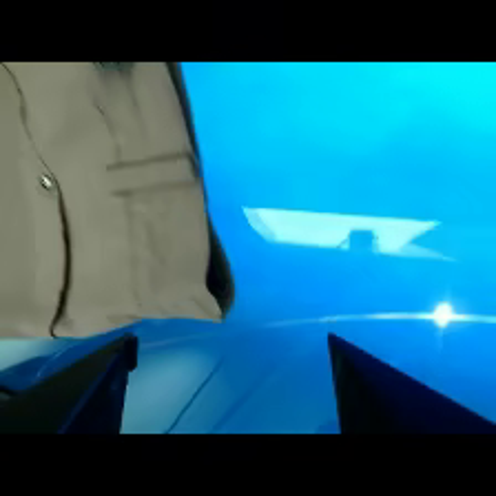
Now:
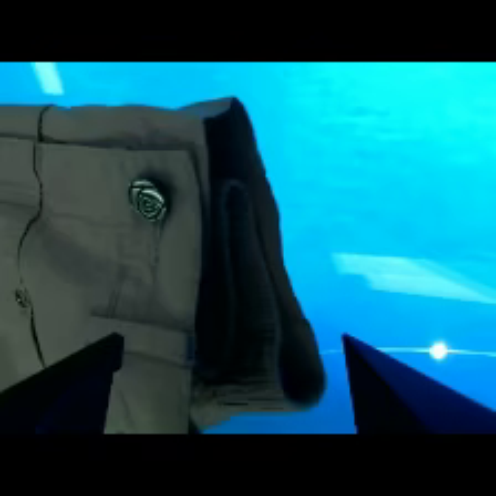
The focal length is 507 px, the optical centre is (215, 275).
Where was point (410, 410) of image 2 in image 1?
on the gripper
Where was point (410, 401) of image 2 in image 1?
on the gripper
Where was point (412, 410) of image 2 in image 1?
on the gripper
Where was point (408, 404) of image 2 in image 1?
on the gripper
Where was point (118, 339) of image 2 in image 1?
on the gripper
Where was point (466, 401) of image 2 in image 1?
on the gripper
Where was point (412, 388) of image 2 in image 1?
on the gripper
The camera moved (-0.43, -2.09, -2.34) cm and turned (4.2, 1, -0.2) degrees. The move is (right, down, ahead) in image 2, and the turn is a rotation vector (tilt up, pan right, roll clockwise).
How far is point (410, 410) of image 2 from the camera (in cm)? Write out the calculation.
In image 1: it moves with the camera, so can't triangulate
Depth ≈ 11.8 cm
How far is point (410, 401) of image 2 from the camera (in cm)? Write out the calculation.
In image 1: it moves with the camera, so can't triangulate
Depth ≈ 11.9 cm
